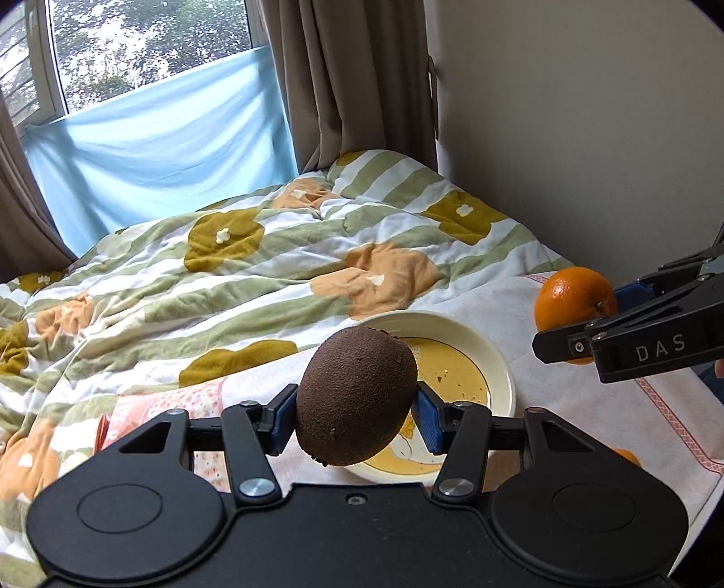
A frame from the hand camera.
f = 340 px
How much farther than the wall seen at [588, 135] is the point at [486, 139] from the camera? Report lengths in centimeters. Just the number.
38.2
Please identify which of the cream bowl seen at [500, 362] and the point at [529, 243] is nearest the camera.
cream bowl seen at [500, 362]
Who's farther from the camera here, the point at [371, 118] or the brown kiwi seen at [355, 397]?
point at [371, 118]
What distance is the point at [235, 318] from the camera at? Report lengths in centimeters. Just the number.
68.7
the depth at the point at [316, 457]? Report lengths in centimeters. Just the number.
12.3
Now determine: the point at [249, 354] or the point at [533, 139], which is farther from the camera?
point at [533, 139]
